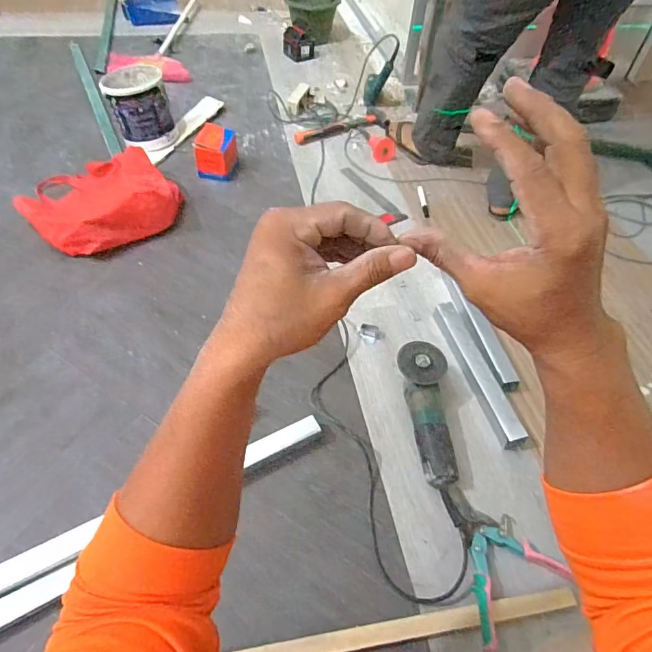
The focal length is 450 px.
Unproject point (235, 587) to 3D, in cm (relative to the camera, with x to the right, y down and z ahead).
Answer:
(-13.8, 39.7, 69.0)

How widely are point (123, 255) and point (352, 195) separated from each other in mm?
664

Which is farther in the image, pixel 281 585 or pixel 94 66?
pixel 94 66

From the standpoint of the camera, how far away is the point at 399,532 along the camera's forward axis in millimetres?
775

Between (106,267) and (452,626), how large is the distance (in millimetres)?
1059

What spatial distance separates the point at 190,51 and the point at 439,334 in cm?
165.8

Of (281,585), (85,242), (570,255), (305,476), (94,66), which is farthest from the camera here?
(94,66)

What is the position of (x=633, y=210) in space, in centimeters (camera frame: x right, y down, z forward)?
(94.3, -35.3, 139.2)

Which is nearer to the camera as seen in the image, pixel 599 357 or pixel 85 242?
pixel 599 357

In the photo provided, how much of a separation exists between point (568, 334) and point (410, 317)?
776mm

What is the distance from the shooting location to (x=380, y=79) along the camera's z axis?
5.289 ft

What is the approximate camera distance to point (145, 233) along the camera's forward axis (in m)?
1.129

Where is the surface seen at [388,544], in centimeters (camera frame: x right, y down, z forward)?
(10.5, 36.6, 76.0)

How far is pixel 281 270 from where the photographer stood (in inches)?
10.86

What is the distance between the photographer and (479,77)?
1158mm

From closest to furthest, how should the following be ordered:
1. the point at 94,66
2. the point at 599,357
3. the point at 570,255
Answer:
the point at 570,255
the point at 599,357
the point at 94,66

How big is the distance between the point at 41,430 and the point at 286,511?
491 millimetres

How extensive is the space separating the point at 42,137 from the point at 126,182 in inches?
22.06

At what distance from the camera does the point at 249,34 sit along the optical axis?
6.598 ft

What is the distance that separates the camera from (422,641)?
0.673 meters

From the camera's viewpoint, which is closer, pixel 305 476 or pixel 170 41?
pixel 305 476

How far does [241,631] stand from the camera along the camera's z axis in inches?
26.03

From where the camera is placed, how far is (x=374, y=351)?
3.290ft
